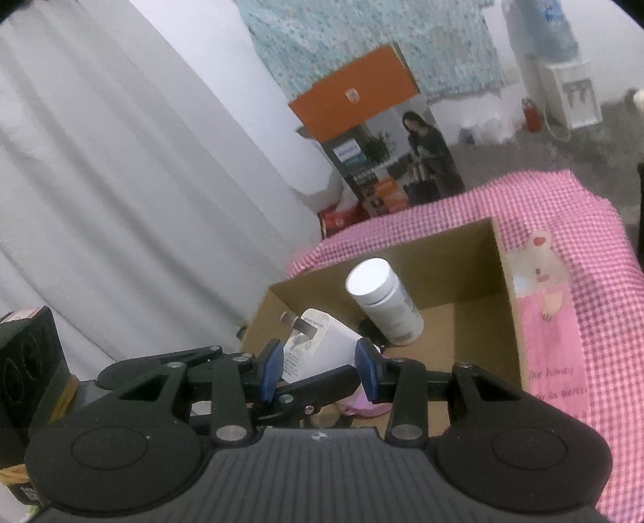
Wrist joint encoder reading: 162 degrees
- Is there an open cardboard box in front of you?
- Yes, there is.
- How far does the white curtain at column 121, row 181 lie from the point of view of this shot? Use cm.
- Around 96.5cm.
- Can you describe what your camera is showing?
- My gripper is in front of an open cardboard box holding white bottles and other items, with a pink checked cloth beside it, a pale curtain on the left and a room behind.
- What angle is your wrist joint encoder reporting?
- My wrist joint encoder reports 162 degrees.
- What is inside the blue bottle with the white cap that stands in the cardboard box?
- That bottle is white, not blue; its contents aren't visible.
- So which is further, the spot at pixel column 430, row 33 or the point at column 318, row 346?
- The spot at pixel column 430, row 33 lies farther out.
